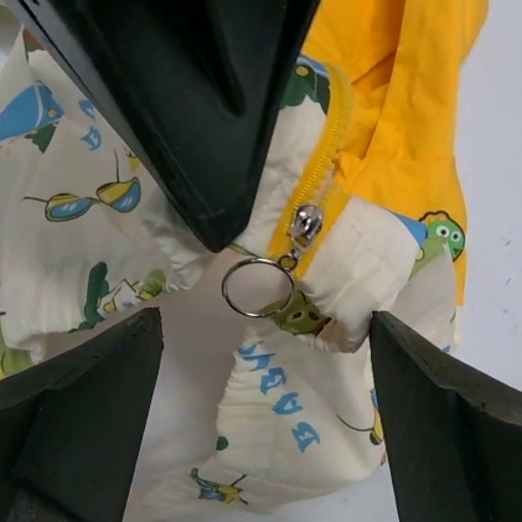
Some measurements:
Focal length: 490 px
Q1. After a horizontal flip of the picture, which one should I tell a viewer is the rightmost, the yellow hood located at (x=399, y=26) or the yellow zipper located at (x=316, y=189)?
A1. the yellow zipper

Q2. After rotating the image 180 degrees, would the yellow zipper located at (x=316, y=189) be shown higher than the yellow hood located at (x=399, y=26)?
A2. yes

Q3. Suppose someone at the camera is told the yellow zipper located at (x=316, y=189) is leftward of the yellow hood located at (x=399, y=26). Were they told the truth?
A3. yes

